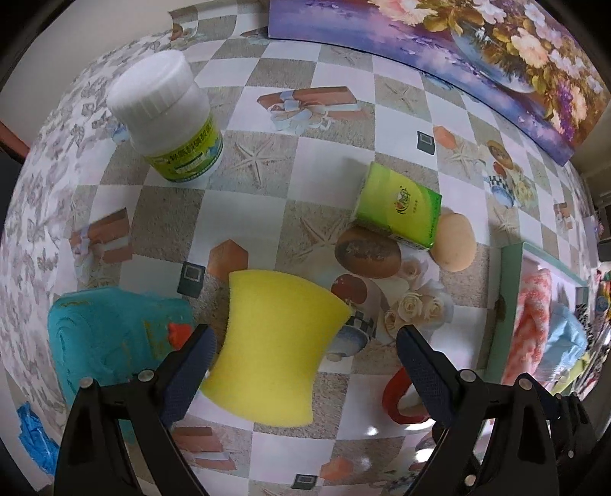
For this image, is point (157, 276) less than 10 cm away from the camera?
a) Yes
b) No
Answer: b)
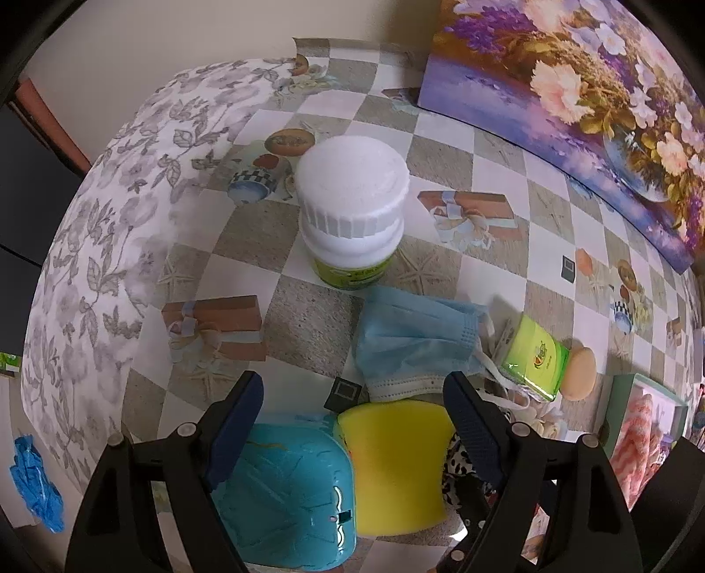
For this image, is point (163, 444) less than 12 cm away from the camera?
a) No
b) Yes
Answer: b)
